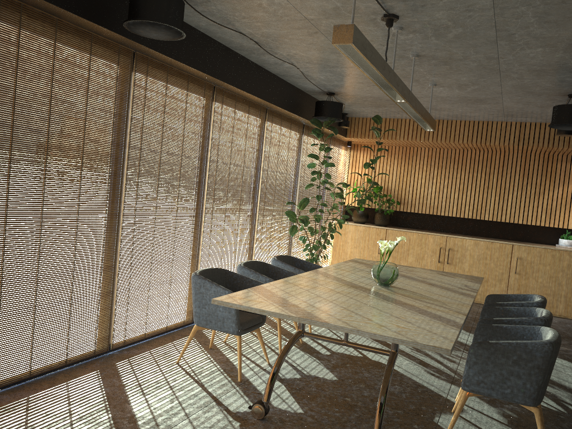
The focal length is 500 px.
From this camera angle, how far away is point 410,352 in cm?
613

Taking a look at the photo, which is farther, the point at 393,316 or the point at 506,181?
the point at 506,181

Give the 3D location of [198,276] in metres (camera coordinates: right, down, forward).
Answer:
(-0.87, 0.61, 4.90)

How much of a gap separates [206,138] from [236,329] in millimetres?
2591

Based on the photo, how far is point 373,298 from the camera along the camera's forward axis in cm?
458

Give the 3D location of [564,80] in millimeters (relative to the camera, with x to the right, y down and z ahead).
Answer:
(3366, -1624, 5988)

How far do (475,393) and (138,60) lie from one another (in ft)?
14.2

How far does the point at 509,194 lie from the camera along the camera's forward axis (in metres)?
10.1

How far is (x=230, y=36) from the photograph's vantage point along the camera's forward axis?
555cm

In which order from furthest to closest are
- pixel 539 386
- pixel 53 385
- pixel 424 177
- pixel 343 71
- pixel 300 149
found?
pixel 424 177, pixel 300 149, pixel 343 71, pixel 53 385, pixel 539 386

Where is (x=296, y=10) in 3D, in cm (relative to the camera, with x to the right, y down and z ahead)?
(10, -188, 457)

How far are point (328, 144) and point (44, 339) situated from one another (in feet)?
23.1

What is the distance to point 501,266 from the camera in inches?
378

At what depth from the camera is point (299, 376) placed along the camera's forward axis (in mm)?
4967

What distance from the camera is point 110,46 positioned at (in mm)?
4671

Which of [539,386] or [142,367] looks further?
[142,367]

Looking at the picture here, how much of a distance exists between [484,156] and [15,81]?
8.97 metres

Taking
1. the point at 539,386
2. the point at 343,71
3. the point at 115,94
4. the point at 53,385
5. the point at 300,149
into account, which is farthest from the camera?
the point at 300,149

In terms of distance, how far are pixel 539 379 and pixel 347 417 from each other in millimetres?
1516

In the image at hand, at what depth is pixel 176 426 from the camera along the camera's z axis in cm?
371

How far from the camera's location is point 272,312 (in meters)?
3.69

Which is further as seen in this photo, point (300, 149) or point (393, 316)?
point (300, 149)

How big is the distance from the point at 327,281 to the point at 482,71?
3180 mm
